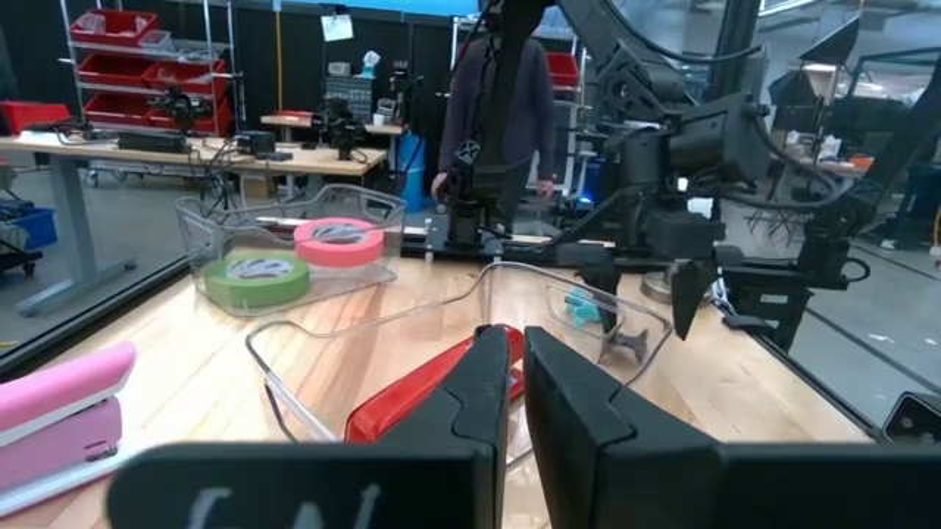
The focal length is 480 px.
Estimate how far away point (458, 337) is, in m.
0.525
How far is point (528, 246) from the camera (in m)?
0.796
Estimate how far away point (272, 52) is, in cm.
426.2
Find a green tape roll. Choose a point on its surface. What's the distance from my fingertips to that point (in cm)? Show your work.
Where the fingertips would meet: at (518, 352), depth ≈ 11.0 cm
Green tape roll: at (253, 279), depth ≈ 54.6 cm
Forward = object depth - fingertip depth = 54.6 - 11.0 = 43.6 cm
Right of the fingertips ≈ -26.5 cm
Down from the fingertips ≈ -0.6 cm
Straight-line distance = √(forward² + right² + down²) = √(43.6² + (-26.5)² + (-0.6)²) = 51.0 cm
